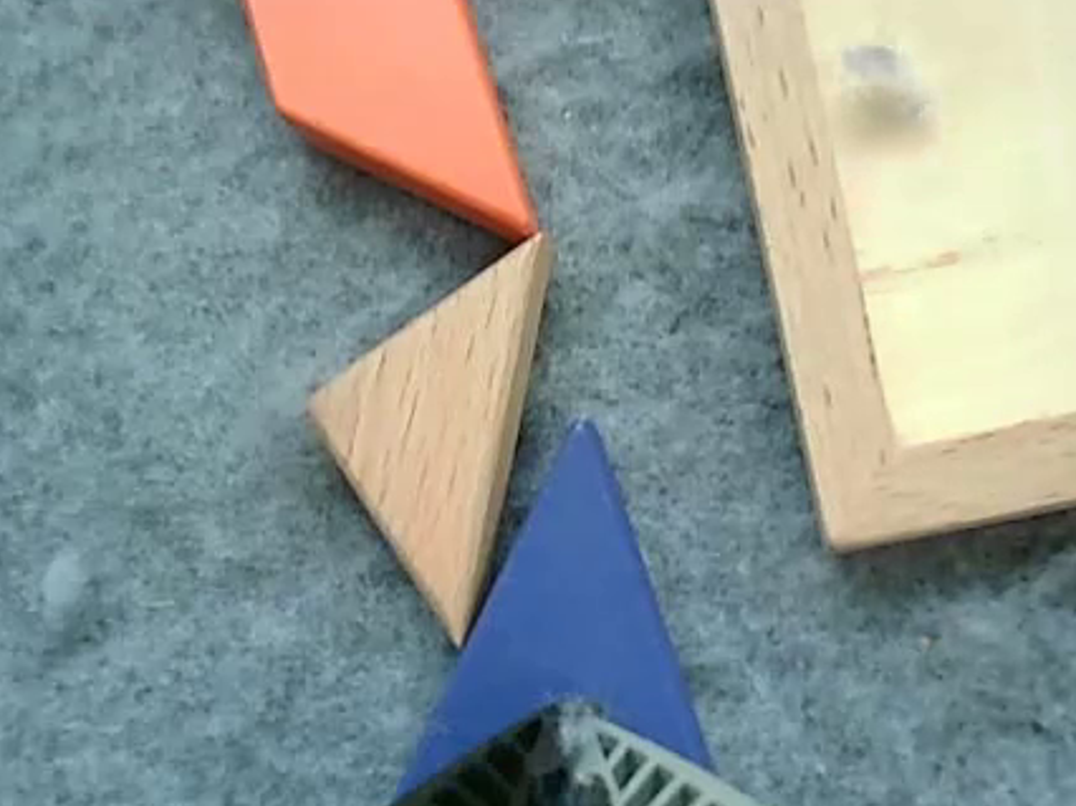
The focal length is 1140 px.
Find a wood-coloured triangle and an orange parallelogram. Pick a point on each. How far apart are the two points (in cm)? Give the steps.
Wood-coloured triangle: at (440, 430), depth ≈ 13.1 cm
Orange parallelogram: at (375, 69), depth ≈ 13.4 cm
Offset in the image plane ≈ 4.3 cm
Depth offset = 13.4 - 13.1 = 0.3 cm
Straight-line distance = sqrt(offset in the image plane^2 + depth offset^2) = sqrt(4.3^2 + 0.3^2) = 4.3 cm
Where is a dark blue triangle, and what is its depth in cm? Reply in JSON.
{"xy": [567, 600], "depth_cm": 12.8}
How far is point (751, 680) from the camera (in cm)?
13.4
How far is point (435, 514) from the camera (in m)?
0.131
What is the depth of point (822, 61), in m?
0.129
